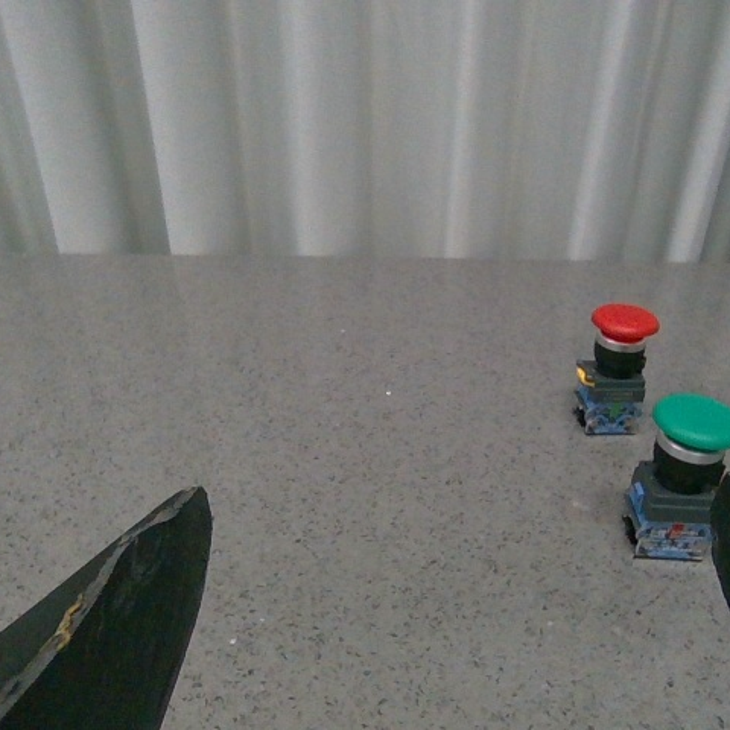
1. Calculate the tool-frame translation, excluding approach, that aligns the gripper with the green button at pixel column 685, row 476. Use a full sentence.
Move the gripper 12.0 cm to the right and 10.4 cm down.
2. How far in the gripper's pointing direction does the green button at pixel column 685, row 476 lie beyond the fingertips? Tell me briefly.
I'd say 13.2 cm.
